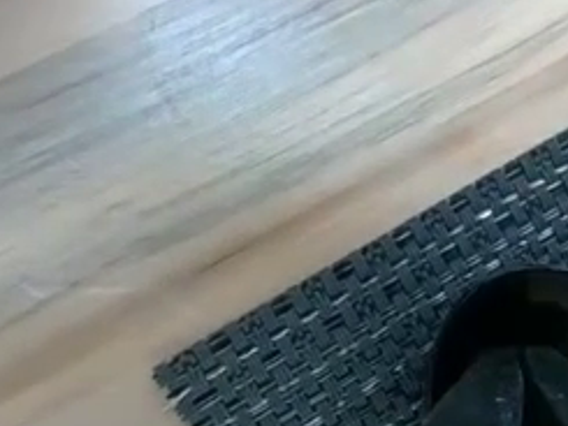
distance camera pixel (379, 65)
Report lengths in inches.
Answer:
4.7
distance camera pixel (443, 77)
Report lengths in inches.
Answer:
4.7
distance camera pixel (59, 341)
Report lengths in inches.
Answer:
4.6
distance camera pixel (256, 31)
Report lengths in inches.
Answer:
4.6
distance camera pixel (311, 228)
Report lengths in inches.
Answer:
4.7
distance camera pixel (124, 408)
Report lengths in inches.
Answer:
4.6
